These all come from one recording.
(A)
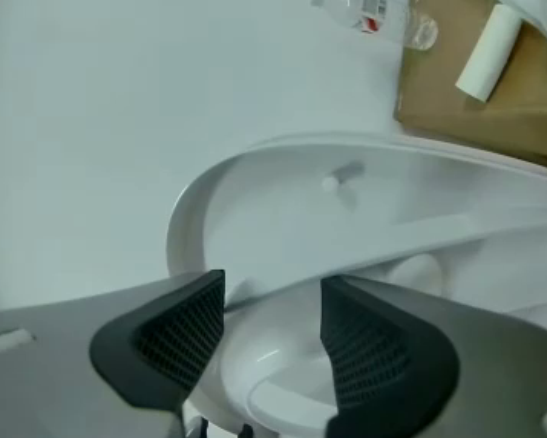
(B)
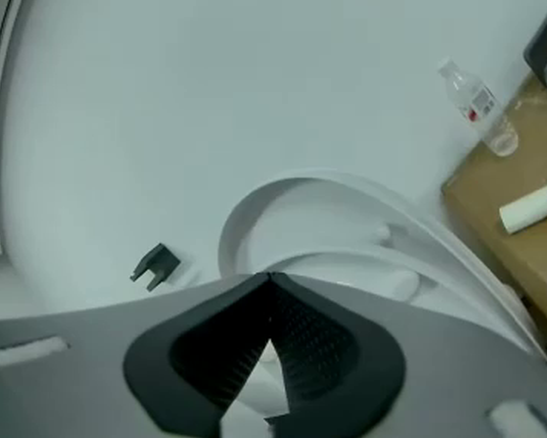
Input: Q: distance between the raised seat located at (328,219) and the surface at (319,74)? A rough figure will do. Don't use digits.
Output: thirteen inches
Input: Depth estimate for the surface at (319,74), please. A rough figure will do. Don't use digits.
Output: seventeen inches
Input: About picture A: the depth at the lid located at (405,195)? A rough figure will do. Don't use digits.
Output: eight inches
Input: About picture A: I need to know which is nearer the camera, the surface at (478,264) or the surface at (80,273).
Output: the surface at (478,264)
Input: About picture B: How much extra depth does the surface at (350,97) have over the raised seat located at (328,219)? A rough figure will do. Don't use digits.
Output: five inches
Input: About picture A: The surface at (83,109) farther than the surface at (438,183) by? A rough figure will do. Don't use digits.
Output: ten inches
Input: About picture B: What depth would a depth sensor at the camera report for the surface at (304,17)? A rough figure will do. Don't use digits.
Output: fifteen inches
